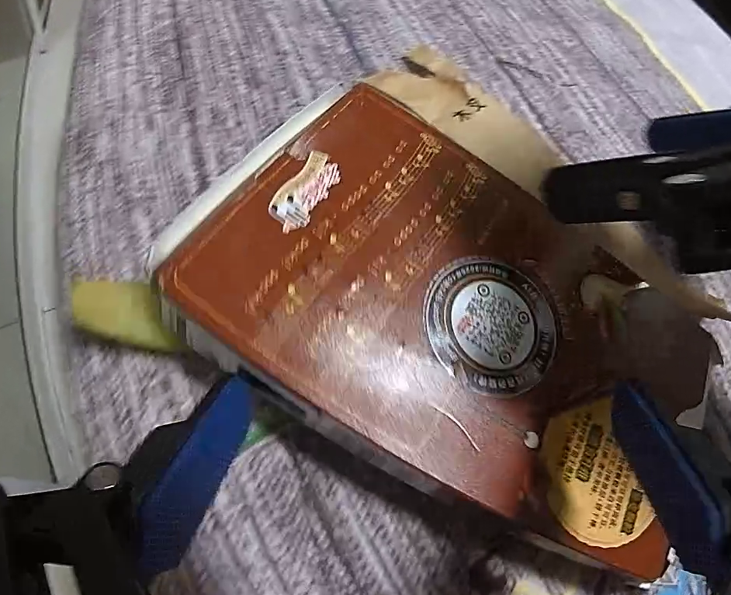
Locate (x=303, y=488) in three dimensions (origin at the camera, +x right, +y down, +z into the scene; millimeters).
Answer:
(-19, 57, 134)

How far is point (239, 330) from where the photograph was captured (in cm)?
11.6

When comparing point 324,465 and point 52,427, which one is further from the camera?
point 52,427

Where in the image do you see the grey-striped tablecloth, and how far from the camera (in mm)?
(285, 5), 222 mm

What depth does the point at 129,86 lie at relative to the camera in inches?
7.20

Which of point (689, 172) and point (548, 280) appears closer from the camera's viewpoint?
point (689, 172)

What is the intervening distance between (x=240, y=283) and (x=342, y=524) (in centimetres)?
7.6

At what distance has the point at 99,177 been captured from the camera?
0.162 metres

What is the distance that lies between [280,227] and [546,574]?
5.47 inches

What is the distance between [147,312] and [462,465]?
102 millimetres

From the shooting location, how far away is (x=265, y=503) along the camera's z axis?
0.428ft

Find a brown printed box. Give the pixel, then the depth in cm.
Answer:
(363, 283), 12.9 cm

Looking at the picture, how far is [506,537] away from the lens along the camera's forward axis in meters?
0.136

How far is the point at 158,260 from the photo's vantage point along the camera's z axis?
0.124m

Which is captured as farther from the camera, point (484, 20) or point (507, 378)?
point (484, 20)

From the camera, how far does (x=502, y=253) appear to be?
141 mm

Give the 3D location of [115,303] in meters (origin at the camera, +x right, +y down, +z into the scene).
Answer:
(-0.079, 0.003, 0.136)

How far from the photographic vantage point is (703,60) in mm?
305

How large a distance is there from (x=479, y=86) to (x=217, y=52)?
0.436ft

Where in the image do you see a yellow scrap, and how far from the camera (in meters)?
[116,310], 0.136 meters
